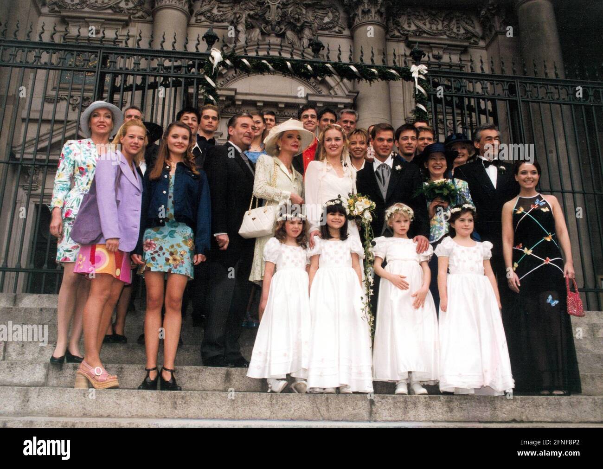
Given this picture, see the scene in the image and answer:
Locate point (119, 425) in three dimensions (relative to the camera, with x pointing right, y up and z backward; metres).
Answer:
(-1.18, -1.23, -3.63)

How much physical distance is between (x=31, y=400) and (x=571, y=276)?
190 inches

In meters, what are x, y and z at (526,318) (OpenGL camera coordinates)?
(2.19, -0.81, -5.46)

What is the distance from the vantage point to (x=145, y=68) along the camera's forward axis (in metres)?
7.92

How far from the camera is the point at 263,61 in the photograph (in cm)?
800

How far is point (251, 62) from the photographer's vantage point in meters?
8.01

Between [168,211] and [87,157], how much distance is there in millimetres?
906

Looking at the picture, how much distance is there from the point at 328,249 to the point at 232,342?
1247mm

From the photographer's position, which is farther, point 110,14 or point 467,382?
point 110,14

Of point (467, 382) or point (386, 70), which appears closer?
point (467, 382)

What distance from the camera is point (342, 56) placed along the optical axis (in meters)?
14.5

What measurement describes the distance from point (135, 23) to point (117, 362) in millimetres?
11439

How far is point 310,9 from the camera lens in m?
14.9

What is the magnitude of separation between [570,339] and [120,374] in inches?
162

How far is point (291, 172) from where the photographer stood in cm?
586

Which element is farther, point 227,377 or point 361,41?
point 361,41

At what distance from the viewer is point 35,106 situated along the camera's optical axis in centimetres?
1288

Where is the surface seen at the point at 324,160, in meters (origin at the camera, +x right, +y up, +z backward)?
(0.23, 0.75, -5.69)

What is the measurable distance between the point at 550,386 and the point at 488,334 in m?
0.80

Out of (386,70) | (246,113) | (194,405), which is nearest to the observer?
(194,405)

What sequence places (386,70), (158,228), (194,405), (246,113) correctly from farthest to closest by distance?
(386,70) > (246,113) > (158,228) > (194,405)

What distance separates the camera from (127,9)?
46.8 ft

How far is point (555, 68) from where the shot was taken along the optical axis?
9.12 metres
